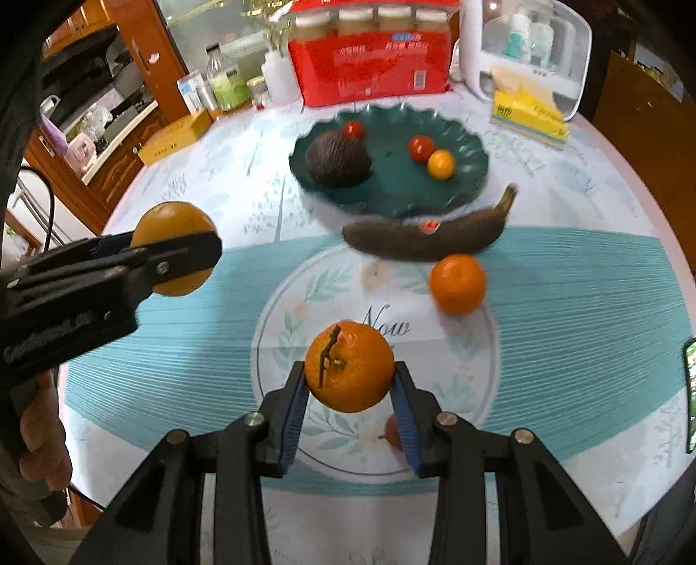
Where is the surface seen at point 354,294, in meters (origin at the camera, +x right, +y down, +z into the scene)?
(0.004, -0.004, 0.222)

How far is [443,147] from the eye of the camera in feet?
0.93

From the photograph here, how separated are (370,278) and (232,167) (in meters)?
0.29

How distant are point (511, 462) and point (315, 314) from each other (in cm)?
18.2

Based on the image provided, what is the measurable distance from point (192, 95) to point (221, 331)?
621mm

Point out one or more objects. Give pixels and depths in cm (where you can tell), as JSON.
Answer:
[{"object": "yellow box", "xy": [173, 139], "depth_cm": 41.3}, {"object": "avocado", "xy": [338, 158], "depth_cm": 23.4}, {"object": "small stemmed tangerine", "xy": [349, 366], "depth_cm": 10.1}, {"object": "small yellow fruit", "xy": [440, 164], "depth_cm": 24.3}, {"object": "small reddish fruit", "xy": [393, 430]}, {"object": "white appliance", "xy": [535, 39]}]

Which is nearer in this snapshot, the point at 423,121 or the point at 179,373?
the point at 179,373

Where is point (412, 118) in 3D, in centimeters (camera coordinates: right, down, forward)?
(9.1, -26.1, 31.3)

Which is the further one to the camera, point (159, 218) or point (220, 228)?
point (220, 228)

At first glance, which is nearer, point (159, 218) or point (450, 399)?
point (159, 218)

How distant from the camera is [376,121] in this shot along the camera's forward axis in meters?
0.32

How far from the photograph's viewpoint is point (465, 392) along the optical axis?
17.5 cm

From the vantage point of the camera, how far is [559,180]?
252mm

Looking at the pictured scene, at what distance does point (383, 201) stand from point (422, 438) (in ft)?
0.75

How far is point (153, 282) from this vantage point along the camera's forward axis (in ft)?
0.27

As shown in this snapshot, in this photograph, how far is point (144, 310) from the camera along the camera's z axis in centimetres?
25.2

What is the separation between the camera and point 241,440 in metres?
0.07

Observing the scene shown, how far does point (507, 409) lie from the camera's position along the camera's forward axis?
0.533 ft
